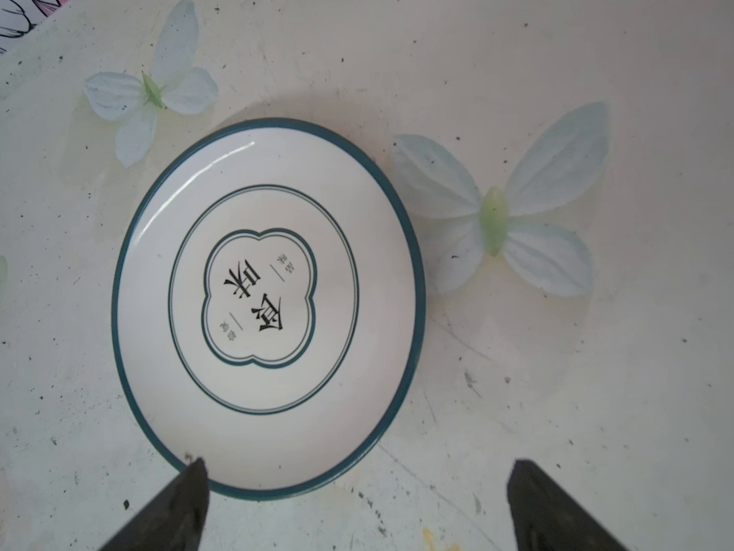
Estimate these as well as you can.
Prompt: Is the teal-rimmed plate near (267, 308) more than 12 centimeters from where the picture was taken? Return a boolean.
Response: true

Prompt: Who's closer to the camera, the spot at (181, 338) or the spot at (652, 52)?
Response: I'd say the spot at (652, 52).

Prompt: Estimate how far from the lens the spot at (324, 510) is. A rough figure will do.
Response: About 18 centimeters from the camera.

